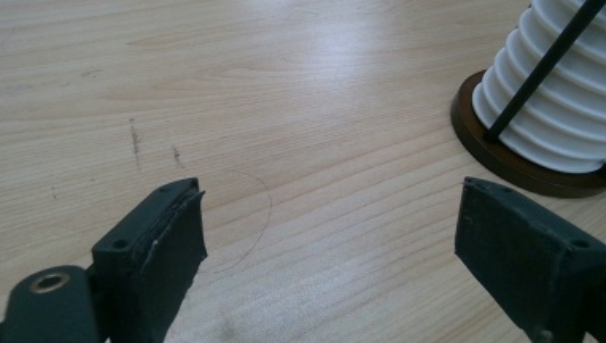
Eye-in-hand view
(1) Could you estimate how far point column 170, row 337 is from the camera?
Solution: Point column 170, row 337 is at a depth of 13.9 centimetres.
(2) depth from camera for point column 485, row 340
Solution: In camera coordinates, point column 485, row 340 has a depth of 15.0 centimetres.
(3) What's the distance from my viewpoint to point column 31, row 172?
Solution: In camera coordinates, point column 31, row 172 has a depth of 17.9 centimetres.
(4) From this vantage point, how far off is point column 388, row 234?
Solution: The camera is separated from point column 388, row 234 by 17.7 centimetres.
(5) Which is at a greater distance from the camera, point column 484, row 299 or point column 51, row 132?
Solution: Of point column 484, row 299 and point column 51, row 132, the one with the larger depth is point column 51, row 132.
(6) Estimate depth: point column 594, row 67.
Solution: The distance between the lens and point column 594, row 67 is 15.7 centimetres.
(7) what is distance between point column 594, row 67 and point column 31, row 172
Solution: The segment joining point column 594, row 67 and point column 31, row 172 has a length of 28.0 centimetres.
